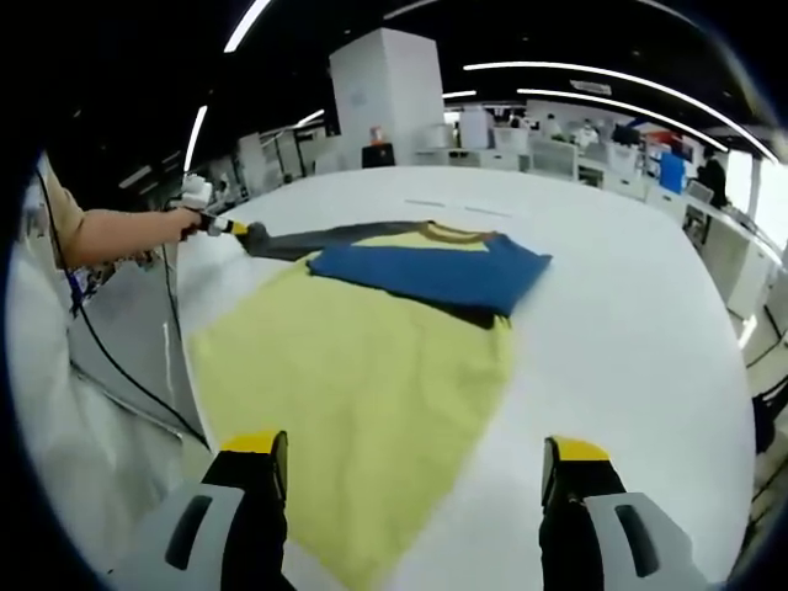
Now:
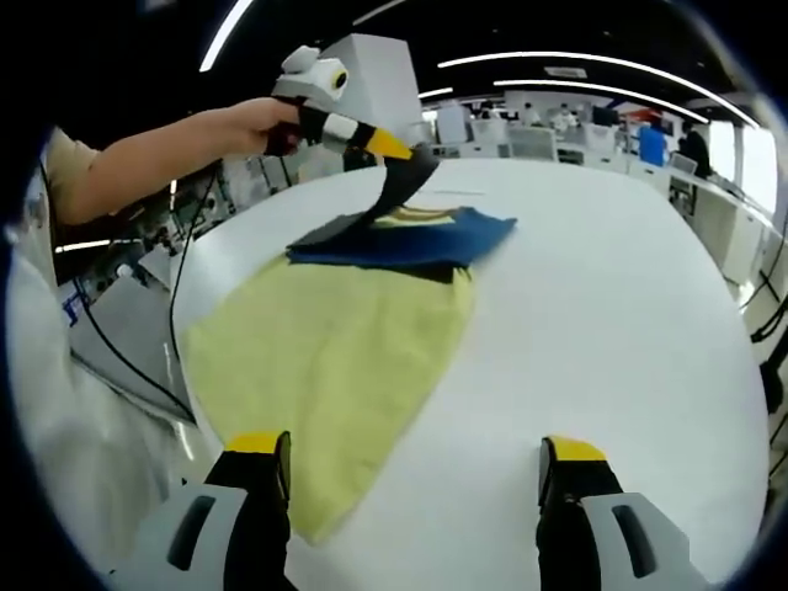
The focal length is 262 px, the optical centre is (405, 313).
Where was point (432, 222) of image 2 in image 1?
[465, 247]
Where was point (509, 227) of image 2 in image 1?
[545, 264]
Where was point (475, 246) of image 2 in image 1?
[513, 286]
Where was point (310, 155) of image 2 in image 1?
[328, 147]
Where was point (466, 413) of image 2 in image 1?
[505, 477]
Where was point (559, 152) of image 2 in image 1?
[579, 168]
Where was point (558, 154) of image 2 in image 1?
[578, 170]
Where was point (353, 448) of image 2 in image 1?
[395, 508]
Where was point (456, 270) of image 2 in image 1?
[497, 317]
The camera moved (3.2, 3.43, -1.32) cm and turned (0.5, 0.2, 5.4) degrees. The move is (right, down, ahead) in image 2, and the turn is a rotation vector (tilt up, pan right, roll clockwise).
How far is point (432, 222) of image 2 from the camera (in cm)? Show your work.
Match in image 1: (465, 247)
Lens distortion: small
Without the rotation = (465, 247) rotated by (-0.5, -0.2, -5.4) degrees = (458, 244)
Parallax in x = 458 - 432 = 26 px
Pixels from centre = 458 - 405 = 53 px
Depth = (focal length * move right - pixels from centre * move ahead) / parallax = (262 * 3.2 - 53 * (-1.32)) / 26 = (838.4 - (-69.96)) / 26 = 908.36 / 26 = 34.9 cm
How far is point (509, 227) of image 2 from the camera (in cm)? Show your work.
Match in image 1: (545, 264)
Lens distortion: too large to triangulate
Estimated depth ≈ 29.5 cm
